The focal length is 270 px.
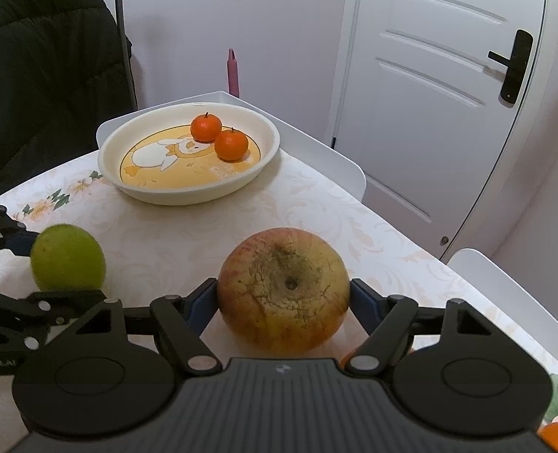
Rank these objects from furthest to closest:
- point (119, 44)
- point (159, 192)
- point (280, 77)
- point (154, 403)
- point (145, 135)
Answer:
point (280, 77) > point (119, 44) > point (145, 135) > point (159, 192) > point (154, 403)

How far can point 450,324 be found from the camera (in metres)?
0.069

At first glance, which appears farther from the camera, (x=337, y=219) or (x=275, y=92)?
(x=275, y=92)

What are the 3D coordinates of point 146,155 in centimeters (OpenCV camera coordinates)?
(-16.0, -8.4, 29.8)

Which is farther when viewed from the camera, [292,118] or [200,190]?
[292,118]

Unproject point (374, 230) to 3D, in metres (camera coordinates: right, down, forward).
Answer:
(0.088, 0.004, 0.243)

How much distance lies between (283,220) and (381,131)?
1.090m

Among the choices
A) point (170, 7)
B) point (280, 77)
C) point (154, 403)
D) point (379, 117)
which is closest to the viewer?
point (154, 403)

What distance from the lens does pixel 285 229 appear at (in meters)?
0.136

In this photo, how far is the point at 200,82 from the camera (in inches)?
31.72

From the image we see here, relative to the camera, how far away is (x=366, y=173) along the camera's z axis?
4.330 feet

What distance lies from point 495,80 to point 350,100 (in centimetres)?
70.0

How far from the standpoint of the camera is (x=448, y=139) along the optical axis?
899 millimetres

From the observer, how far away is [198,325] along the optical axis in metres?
0.105

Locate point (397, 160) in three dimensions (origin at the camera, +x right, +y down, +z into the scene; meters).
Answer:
(0.535, -0.296, 1.144)

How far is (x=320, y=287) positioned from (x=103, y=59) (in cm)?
68.3

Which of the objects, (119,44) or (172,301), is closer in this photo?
(172,301)

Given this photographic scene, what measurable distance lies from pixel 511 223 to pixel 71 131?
1442mm

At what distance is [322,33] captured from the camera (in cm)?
96.3

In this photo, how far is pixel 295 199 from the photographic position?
26.9 centimetres

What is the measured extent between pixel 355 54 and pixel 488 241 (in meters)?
1.007

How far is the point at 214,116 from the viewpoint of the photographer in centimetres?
31.9

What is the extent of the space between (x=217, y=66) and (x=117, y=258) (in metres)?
0.828
